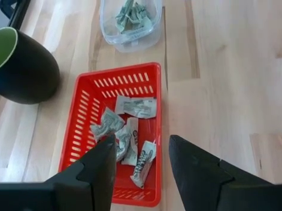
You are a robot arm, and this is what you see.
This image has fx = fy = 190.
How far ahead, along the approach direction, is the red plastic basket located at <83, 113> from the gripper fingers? 14.2 centimetres.
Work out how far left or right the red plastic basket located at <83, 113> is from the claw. Left: 6.6 centimetres.
